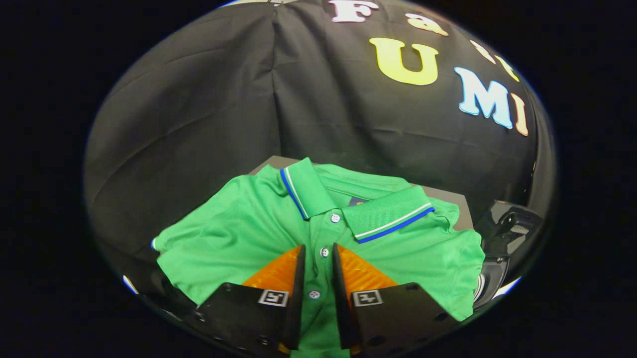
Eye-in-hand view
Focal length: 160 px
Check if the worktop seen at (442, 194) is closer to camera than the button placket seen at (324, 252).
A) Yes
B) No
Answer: B)
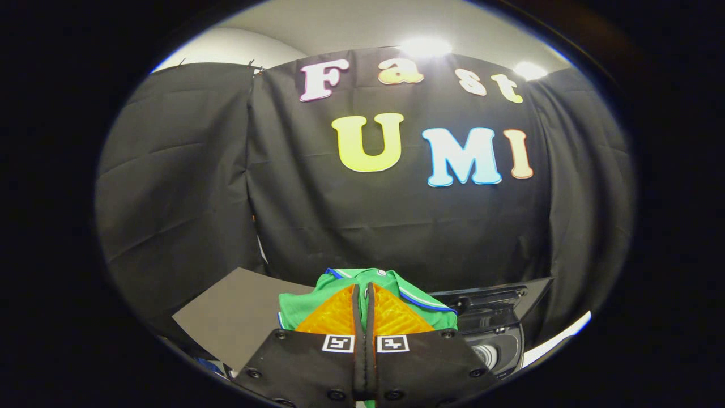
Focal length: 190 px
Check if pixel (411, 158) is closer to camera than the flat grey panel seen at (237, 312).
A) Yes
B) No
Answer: B)
